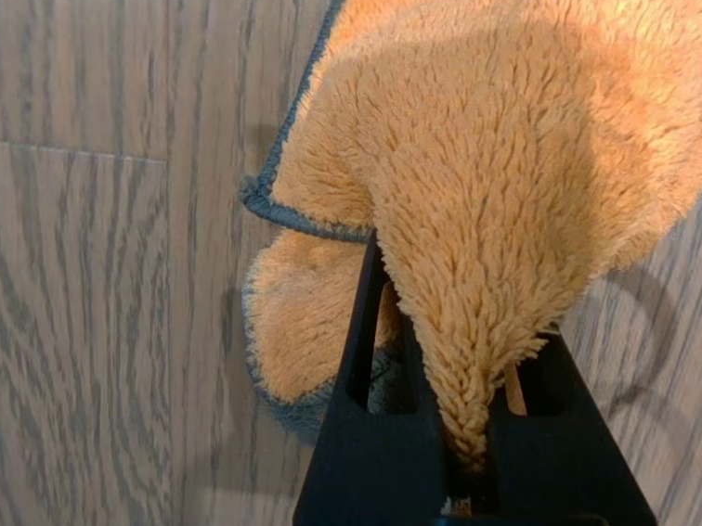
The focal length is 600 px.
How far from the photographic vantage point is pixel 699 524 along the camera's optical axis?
8.04 inches

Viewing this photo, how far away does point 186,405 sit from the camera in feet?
0.65

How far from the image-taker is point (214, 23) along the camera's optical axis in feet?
0.52

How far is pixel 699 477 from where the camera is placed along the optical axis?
0.648ft

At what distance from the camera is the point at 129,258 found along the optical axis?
183 millimetres

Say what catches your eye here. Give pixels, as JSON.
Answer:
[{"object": "cloth", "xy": [520, 174]}]

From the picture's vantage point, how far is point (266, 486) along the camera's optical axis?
20.9 centimetres

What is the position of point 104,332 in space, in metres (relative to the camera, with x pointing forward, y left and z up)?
(0.192, 0.077, -0.022)

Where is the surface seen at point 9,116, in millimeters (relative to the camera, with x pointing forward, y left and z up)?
(170, 95, 41)

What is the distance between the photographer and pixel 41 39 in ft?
0.53

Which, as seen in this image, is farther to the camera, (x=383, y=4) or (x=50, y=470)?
(x=50, y=470)

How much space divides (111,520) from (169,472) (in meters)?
0.03

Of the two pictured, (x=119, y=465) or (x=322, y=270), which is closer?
(x=322, y=270)

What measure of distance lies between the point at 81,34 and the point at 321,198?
0.272 feet

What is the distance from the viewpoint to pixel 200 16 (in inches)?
6.19

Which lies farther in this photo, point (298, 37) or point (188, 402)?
point (188, 402)

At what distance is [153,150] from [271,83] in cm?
3.9

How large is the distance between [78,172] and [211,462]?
104 mm
